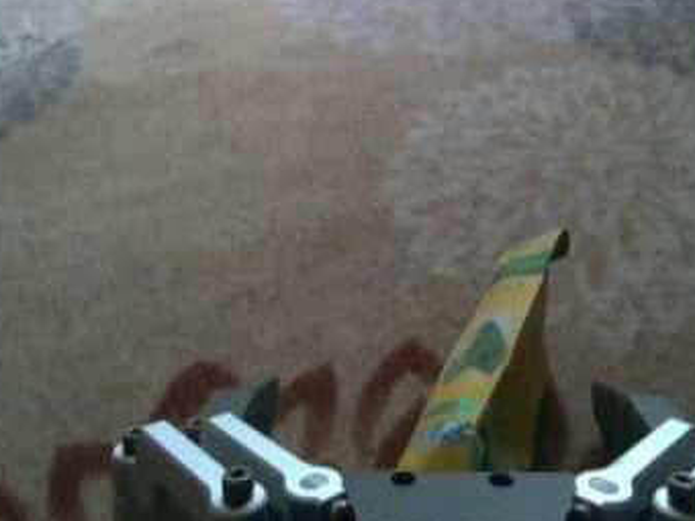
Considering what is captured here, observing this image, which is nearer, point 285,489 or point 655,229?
point 285,489

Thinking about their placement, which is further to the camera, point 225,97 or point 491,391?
point 225,97

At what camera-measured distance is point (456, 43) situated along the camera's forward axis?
0.705 meters

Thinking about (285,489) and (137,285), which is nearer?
(285,489)

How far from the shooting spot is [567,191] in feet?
1.604

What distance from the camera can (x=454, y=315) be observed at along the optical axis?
0.413m

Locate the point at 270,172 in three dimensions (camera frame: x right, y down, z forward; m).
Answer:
(-0.063, -0.056, 0.564)

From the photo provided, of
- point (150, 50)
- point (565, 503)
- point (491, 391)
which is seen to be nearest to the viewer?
point (565, 503)

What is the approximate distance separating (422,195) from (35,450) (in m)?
0.283

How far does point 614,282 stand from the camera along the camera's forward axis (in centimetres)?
41.1

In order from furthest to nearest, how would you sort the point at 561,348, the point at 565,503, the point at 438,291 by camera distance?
the point at 438,291, the point at 561,348, the point at 565,503

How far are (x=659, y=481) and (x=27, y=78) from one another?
2.651ft

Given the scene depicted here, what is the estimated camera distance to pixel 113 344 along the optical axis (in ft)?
1.451

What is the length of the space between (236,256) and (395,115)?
7.70 inches

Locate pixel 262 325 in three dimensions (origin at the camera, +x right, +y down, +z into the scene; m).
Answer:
(-0.053, 0.030, 0.433)

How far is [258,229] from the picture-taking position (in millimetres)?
507

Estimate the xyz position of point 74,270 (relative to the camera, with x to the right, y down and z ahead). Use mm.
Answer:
(-198, 4, 505)

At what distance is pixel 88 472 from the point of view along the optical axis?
373 mm

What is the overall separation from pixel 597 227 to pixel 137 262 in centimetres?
33.1

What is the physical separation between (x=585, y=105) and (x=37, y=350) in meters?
0.455

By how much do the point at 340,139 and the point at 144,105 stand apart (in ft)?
0.763

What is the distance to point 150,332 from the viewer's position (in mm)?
446

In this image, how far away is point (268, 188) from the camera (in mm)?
546
